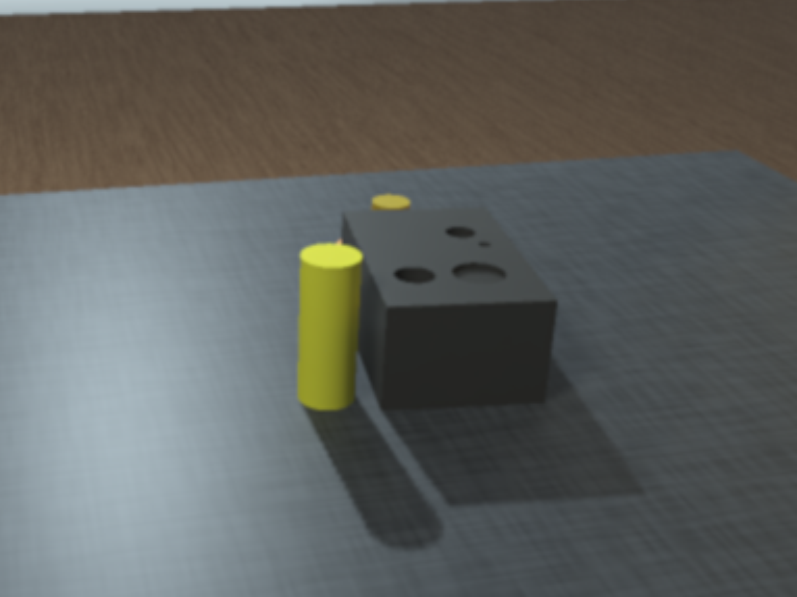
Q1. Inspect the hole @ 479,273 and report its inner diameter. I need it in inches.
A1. 1.0 inches.

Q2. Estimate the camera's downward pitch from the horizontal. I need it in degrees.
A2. 24°.

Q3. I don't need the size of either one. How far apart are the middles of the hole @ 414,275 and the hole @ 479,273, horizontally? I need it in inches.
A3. 1.2 inches.

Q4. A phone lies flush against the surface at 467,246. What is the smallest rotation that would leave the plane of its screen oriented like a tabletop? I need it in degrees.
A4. 6°.

